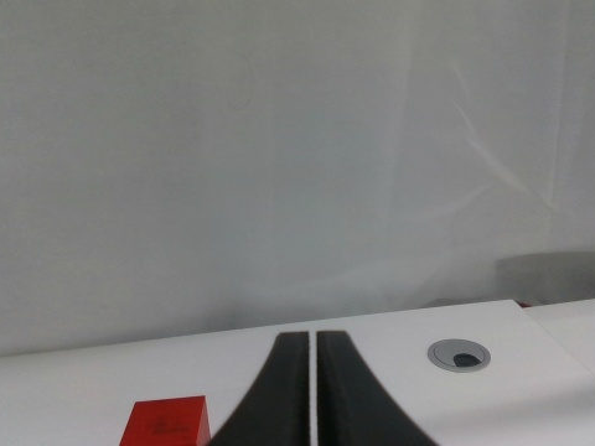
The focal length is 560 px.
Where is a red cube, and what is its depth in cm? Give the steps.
Location: (165, 421)
Edges: (128, 420), (207, 420)
Size in the image = 207 - 128 = 79 px
Real size ≈ 5.3 cm
Depth = focal length · real size / size in the image = 560 · 5.3 / 79 = 37.6 cm
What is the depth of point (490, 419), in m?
0.443
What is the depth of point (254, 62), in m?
0.547
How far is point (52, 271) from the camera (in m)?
0.572
